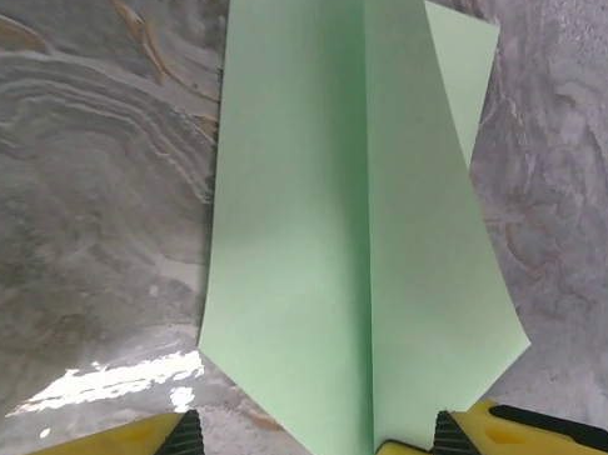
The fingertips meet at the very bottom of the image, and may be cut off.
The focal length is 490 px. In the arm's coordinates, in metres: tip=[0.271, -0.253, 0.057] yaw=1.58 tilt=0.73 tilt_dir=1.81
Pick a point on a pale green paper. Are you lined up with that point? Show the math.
Pale green paper: at (287, 329)
Going straight down, the gripper lands at: (206, 356)
Gap right in the image ≈ 0.025 m
Gap up in the image ≈ 0.000 m
Image right, in the arm's axes = (cos(yaw), sin(yaw)) = (cos(1.58), sin(1.58)) = (-0.009, 1.000)
Image up, in the arm's axes = (-sin(yaw), cos(yaw)) = (-1.000, -0.009)
Move = gap right × image right + gap up × image up = 0.025 × (-0.009, 1.000) + 0.000 × (-1.000, -0.009) = (0.000, 0.025) m
New position = tip + move = (0.271, -0.253) + (0.000, 0.025) = (0.271, -0.228) m
Distance to move = √(0.000² + 0.025²) = 0.025 m
Lined up (within 0.02 m)? 0.025 ≥ 0.02, so no
